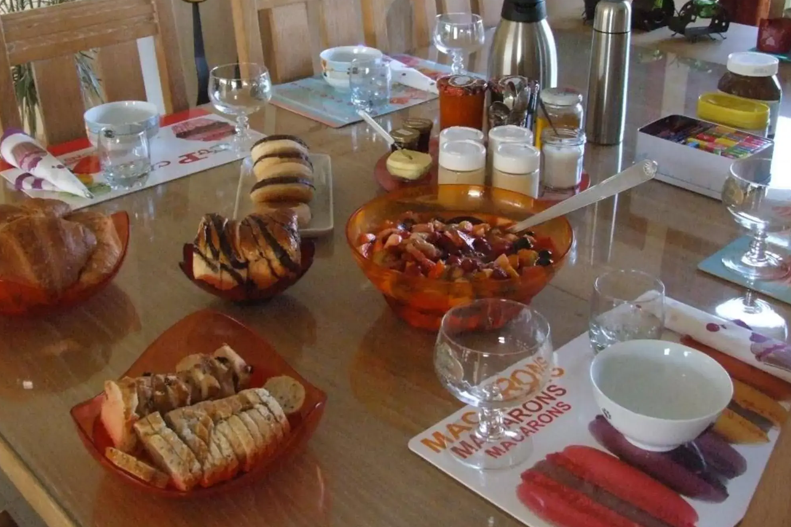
For a two-finger grasp, how wide is the red glass dish at (165, 362)? Give it in metres.
0.23 m
For this image, determine the depth of the serving spoon at (594, 194). Give it in metres.
1.51 m
Estimate the distance between the camera and the placemat with macarons text at (166, 157). Give it in metres.
1.87 m
What's the as-the-crow-flies distance from the serving spoon at (594, 194) to the placemat with macarons text at (166, 157)? Give it in metres.
0.65 m
In terms of depth, which comes first from the camera: the red glass dish at (165, 362) or the orange glass bowl at (450, 206)?
The red glass dish
